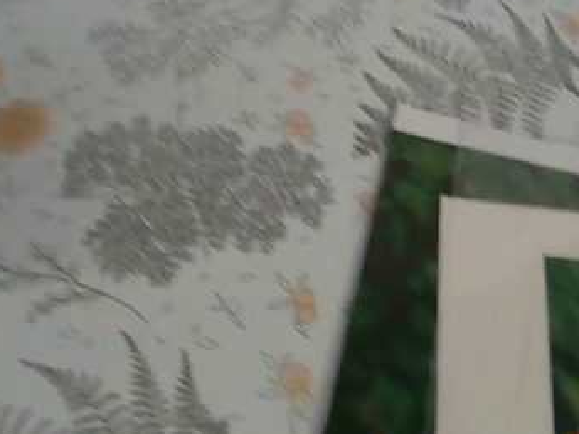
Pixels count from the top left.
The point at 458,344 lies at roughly 13.0 inches from the camera.
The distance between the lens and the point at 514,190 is 14.4 inches.
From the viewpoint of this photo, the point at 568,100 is 15.8 inches away.
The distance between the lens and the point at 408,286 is 13.4 inches.
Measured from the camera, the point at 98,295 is 12.9 inches away.
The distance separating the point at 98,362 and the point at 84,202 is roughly 3.0 inches.
